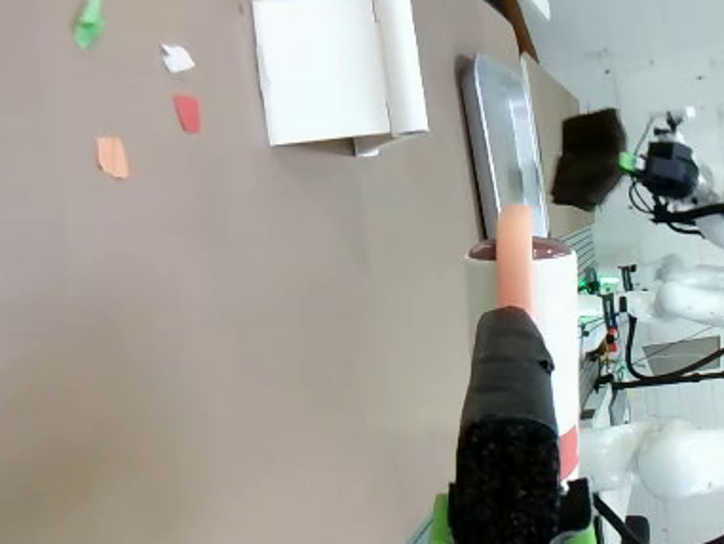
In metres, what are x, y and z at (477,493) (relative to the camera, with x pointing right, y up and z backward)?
(0.019, -0.037, -0.112)

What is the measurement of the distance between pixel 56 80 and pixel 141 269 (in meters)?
0.104

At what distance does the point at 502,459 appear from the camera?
110 mm

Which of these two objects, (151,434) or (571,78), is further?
(571,78)

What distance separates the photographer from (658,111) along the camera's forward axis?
11.777 ft

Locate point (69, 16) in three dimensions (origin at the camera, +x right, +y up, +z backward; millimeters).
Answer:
(-147, 126, -306)

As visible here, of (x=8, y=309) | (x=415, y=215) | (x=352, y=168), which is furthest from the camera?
(x=415, y=215)

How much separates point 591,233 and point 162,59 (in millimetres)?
3093

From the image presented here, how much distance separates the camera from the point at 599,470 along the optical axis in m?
1.032

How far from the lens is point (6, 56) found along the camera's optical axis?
0.272m

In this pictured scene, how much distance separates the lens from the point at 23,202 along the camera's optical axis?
279 millimetres

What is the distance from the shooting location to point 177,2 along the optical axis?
38.3 centimetres

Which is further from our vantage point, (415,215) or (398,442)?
(415,215)

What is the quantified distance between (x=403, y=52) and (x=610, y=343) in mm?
2198

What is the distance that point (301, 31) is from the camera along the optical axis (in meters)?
0.460

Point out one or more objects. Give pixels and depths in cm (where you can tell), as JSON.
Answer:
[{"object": "scraps", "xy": [189, 115], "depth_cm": 38.7}, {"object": "white lint roller", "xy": [555, 316]}]

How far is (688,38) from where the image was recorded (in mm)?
3446

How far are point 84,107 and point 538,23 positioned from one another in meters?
3.956
